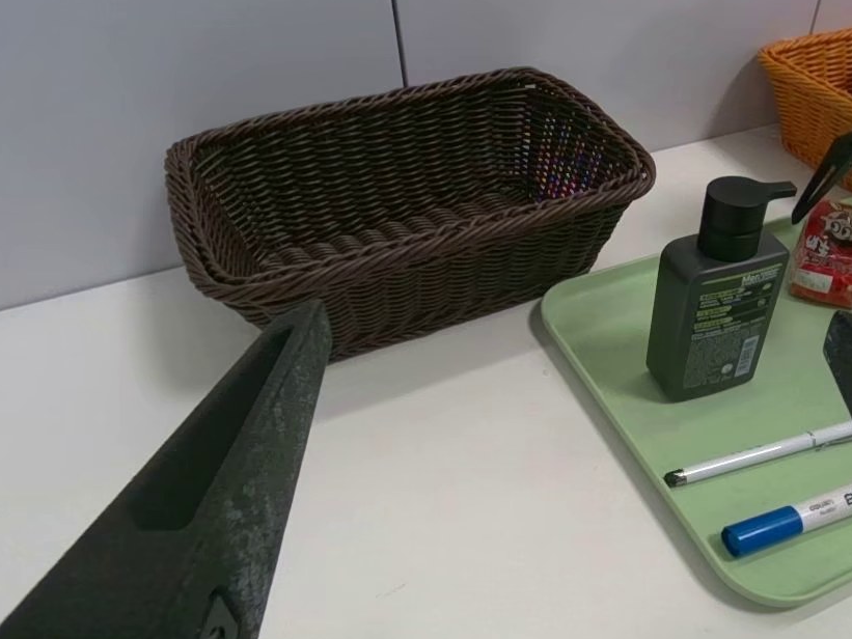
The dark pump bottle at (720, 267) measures seven centimetres across.
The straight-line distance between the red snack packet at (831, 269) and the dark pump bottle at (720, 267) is sixteen centimetres.
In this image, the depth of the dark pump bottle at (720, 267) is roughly thirty-five centimetres.
